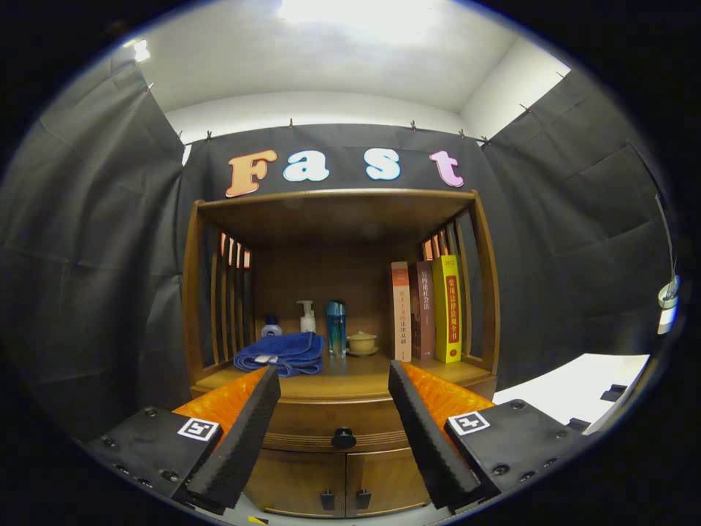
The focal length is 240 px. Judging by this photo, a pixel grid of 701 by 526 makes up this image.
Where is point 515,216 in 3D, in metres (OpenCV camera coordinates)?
(1.059, -0.347, 1.235)

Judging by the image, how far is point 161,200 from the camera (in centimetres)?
99.2

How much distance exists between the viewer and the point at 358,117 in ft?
5.288

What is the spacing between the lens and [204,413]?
0.219ft

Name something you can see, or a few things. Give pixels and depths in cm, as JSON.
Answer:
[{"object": "shut drawer", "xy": [342, 422], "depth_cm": 31.6}, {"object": "counter", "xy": [358, 368], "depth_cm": 51.8}, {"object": "blue towel", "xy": [282, 353], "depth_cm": 47.7}]

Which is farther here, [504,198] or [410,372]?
[504,198]

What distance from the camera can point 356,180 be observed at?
1258 millimetres

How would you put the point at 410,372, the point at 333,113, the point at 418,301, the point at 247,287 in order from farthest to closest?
the point at 333,113 > the point at 247,287 > the point at 418,301 > the point at 410,372

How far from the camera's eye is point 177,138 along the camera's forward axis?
116.1 centimetres

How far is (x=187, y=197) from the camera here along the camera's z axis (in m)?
1.153

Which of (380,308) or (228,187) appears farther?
(228,187)

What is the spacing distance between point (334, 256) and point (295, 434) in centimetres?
60.5

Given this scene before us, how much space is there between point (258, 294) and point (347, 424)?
0.555 meters

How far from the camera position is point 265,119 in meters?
1.558

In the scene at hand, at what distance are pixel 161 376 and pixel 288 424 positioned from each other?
0.876 m

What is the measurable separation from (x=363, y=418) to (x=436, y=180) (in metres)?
1.396

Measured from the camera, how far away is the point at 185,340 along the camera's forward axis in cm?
34.4

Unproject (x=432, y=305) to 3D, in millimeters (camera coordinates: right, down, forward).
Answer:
(210, 121, 573)
